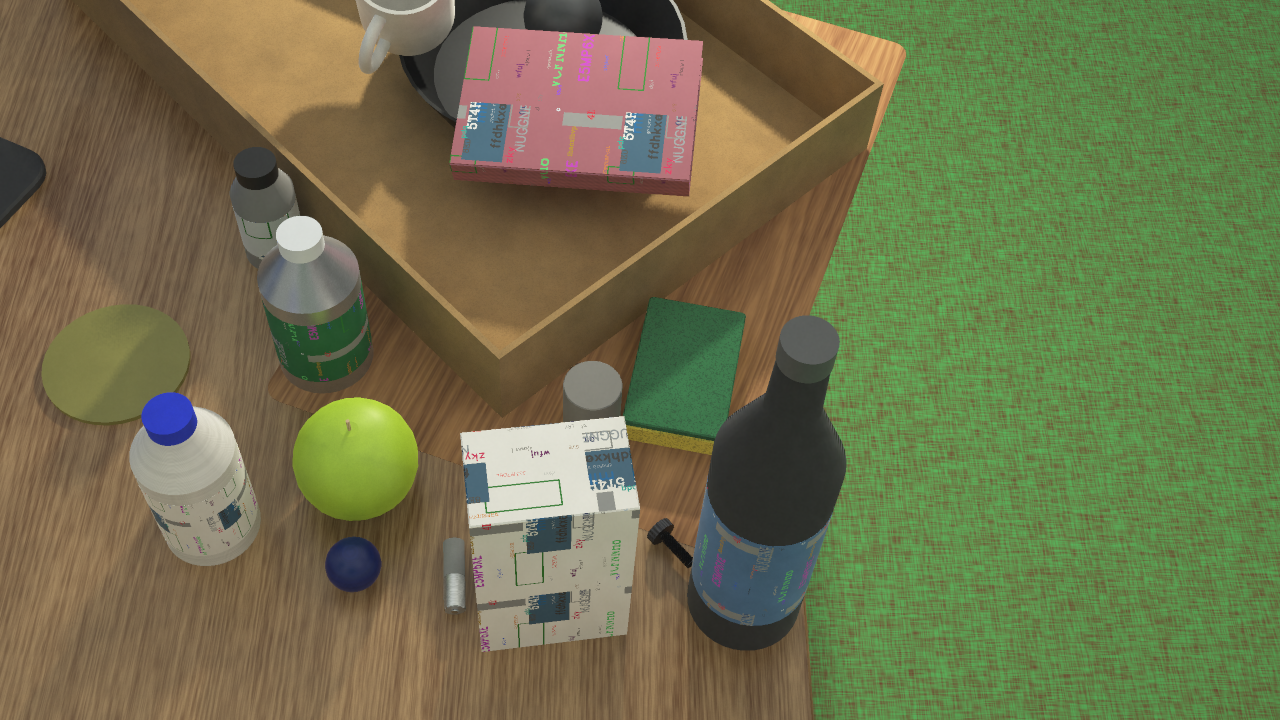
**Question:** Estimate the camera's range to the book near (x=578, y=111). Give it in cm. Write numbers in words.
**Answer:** One hundred ten centimetres.

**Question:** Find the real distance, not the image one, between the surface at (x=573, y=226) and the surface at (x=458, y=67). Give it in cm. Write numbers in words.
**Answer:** Twenty centimetres.

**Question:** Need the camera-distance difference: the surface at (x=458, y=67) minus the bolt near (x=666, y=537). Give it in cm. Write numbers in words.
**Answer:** Twenty-five centimetres.

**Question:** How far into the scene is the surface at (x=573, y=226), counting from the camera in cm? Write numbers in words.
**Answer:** One hundred thirteen centimetres.

